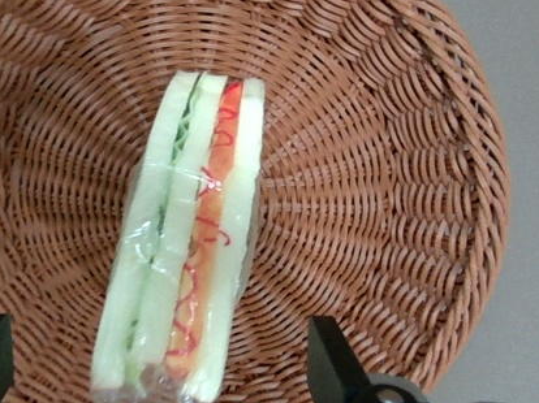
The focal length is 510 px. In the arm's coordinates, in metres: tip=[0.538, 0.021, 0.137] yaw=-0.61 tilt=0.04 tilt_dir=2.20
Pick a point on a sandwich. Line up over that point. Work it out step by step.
Sandwich: at (186, 247)
Spot straight below the gripper: (170, 292)
Error right in the picture ≈ 0.005 m
Error up in the picture ≈ 0.013 m
Picture right, in the arm's axes = (cos(yaw), sin(yaw)) = (cos(-0.61), sin(-0.61)) = (0.820, -0.573)
Picture up, in the arm's axes = (-sin(yaw), cos(yaw)) = (0.573, 0.820)
Move = error right × picture right + error up × picture up = 0.005 × (0.820, -0.573) + 0.013 × (0.573, 0.820) = (0.012, 0.008) m
Goal = tip + move = (0.538, 0.021) + (0.012, 0.008) = (0.550, 0.029) m
Length of the move = √(0.012² + 0.008²) = 0.014 m
Lined up before moving (within 0.02 m)? 0.014 < 0.02, so yes
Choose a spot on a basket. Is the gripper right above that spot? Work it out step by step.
Basket: at (16, 181)
Spot straight below the gripper: (170, 292)
Error right in the picture ≈ -0.096 m
Error up in the picture ≈ 0.023 m
Picture right, in the arm's axes = (cos(yaw), sin(yaw)) = (cos(-0.61), sin(-0.61)) = (0.820, -0.573)
Picture up, in the arm's axes = (-sin(yaw), cos(yaw)) = (0.573, 0.820)
Move = error right × picture right + error up × picture up = -0.096 × (0.820, -0.573) + 0.023 × (0.573, 0.820) = (-0.066, 0.074) m
Goal = tip + move = (0.538, 0.021) + (-0.066, 0.074) = (0.472, 0.095) m
Length of the move = √((-0.066)² + 0.074²) = 0.099 m
Lined up (within 0.02 m)? 0.099 ≥ 0.02, so no
